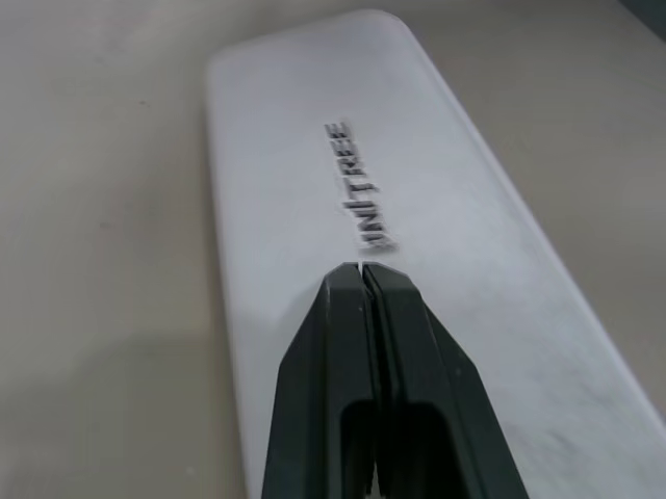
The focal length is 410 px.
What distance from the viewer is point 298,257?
10.5cm

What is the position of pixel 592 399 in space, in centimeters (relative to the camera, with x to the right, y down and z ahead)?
(5.2, 2.9, 8.0)

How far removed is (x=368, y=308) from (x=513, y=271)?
44mm

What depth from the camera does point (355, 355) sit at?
0.201 ft

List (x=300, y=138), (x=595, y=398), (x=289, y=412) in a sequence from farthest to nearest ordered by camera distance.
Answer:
(x=300, y=138)
(x=595, y=398)
(x=289, y=412)

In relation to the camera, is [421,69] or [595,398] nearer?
[595,398]

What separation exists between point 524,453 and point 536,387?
13 mm

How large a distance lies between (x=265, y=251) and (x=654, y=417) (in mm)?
90

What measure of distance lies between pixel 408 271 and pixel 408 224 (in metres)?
0.013

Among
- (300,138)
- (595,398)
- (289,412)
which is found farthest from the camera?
(300,138)

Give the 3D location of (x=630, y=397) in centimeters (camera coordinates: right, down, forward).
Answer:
(5.9, 2.9, 7.9)

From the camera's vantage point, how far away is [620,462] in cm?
7.4

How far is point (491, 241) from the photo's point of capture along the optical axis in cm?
10.0

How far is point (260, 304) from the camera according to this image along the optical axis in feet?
0.331

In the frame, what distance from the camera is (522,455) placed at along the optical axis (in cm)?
7.7

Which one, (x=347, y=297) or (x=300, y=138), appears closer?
(x=347, y=297)

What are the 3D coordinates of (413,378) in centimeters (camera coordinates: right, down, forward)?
(1.2, 1.9, 6.1)

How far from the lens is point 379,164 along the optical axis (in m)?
0.113

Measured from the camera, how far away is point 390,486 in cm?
6.6

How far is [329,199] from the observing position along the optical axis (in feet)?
0.364
